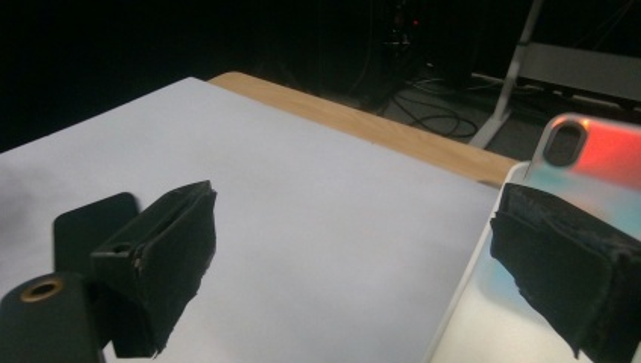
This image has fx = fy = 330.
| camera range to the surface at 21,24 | 33 inches |
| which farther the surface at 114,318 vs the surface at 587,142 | the surface at 587,142 |
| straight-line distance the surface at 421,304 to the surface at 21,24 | 45 inches |
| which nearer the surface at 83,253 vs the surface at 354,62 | the surface at 83,253 |
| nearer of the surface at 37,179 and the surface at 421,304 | the surface at 421,304 |
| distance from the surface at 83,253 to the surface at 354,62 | 57 inches |
